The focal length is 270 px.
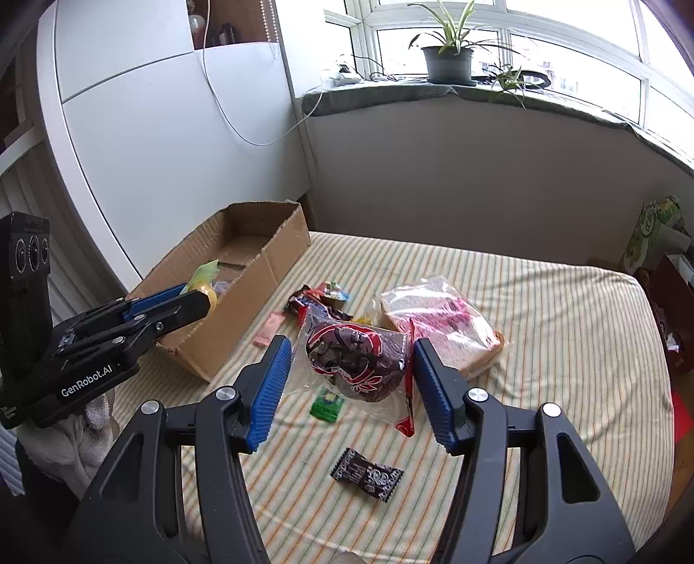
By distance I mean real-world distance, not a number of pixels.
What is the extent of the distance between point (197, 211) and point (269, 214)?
0.229 m

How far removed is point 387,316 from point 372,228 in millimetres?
669

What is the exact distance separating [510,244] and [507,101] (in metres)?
0.414

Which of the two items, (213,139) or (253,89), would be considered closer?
(213,139)

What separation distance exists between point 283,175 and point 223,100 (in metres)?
0.303

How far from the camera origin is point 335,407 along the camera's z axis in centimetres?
20.5

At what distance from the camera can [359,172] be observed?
75.8 cm

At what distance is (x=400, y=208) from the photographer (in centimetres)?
78.0

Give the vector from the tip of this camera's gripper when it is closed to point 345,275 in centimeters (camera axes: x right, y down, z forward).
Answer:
(-0.5, -3.5, 19.9)

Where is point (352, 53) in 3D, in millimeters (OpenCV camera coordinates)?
(23, -1119, 1011)

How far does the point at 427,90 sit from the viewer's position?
51.9 centimetres

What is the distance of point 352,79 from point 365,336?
41.85 inches

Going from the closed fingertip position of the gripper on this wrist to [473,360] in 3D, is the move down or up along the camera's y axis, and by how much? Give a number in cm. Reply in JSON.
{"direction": "down", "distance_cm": 3.2}

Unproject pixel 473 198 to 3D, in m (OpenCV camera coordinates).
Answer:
(0.342, -0.207, 0.657)

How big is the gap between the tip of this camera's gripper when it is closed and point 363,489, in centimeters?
11.9

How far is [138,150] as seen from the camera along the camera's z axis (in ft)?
1.075

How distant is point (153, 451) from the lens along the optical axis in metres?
0.043

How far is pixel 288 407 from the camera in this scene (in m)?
0.212

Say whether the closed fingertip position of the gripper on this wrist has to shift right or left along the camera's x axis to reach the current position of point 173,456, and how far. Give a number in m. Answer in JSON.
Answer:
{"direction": "left", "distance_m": 0.054}

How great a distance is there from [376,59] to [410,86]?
824mm

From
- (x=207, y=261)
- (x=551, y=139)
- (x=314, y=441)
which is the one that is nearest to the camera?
(x=314, y=441)

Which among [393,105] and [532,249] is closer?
[393,105]

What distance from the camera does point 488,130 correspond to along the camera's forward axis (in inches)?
20.44

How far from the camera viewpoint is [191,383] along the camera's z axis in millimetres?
233

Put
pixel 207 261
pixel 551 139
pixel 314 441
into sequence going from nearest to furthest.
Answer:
pixel 314 441 → pixel 207 261 → pixel 551 139

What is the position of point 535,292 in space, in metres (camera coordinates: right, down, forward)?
(0.220, 0.022, 0.257)

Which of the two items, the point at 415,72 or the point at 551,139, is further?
the point at 415,72
